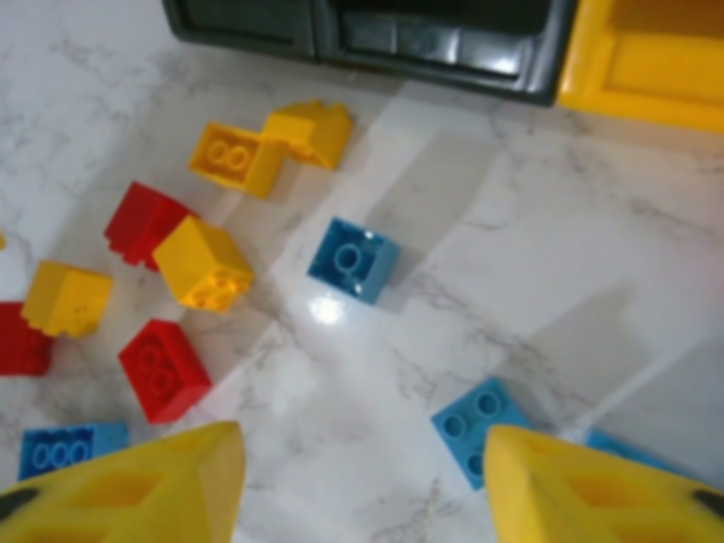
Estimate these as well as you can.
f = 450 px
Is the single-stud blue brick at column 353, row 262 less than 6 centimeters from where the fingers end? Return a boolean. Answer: false
